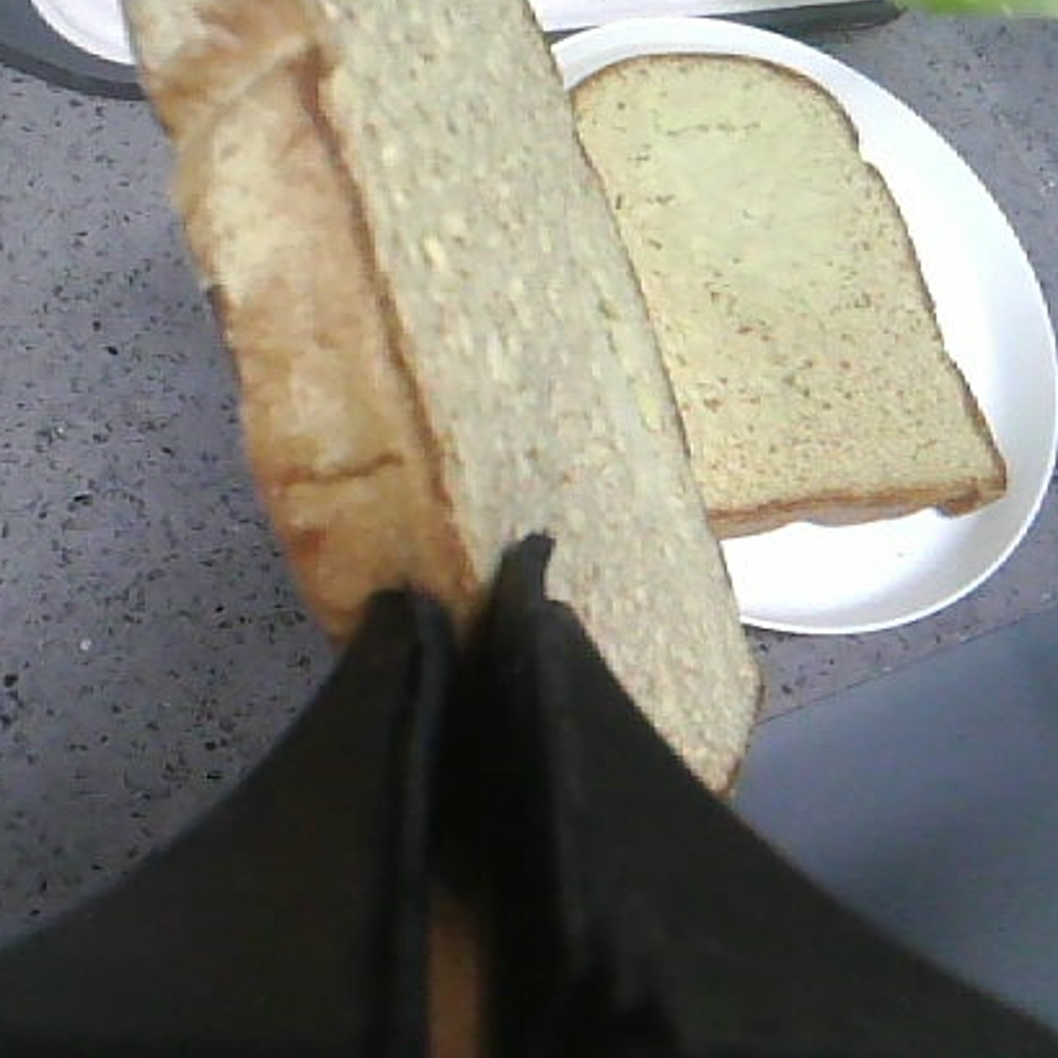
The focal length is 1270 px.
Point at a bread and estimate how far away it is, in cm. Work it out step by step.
Position in the image: (829, 407)
Edges: (711, 56), (866, 518)
Apparent size = √((866 − 711)² + (518 − 56)²) = 487 px
Actual size ≈ 13.4 cm
Distance = focal length × actual size ÷ apparent size = 1270 × 13.4 ÷ 487 = 34.9 cm
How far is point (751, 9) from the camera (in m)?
0.402
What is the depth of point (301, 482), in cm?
12.0
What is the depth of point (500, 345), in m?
0.144
